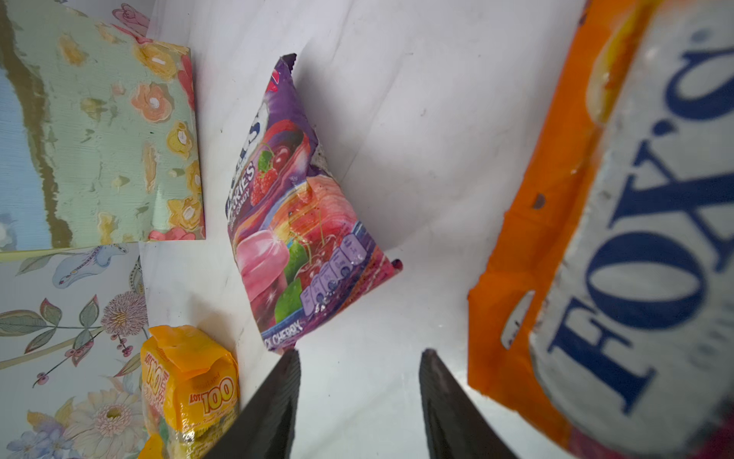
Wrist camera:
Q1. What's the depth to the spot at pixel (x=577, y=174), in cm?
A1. The spot at pixel (x=577, y=174) sits about 7 cm away.

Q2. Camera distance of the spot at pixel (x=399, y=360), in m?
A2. Roughly 0.13 m.

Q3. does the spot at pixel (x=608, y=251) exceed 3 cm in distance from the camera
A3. Yes.

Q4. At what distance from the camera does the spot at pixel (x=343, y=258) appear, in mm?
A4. Estimated at 107 mm.

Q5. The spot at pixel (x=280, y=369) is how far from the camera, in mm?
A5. About 81 mm.

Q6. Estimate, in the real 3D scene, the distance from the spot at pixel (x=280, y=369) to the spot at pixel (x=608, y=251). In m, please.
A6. My estimate is 0.09 m.

